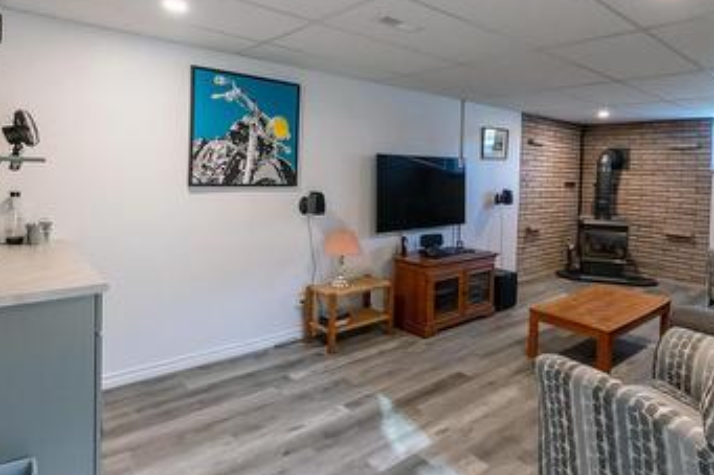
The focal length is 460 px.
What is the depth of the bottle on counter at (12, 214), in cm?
248.2
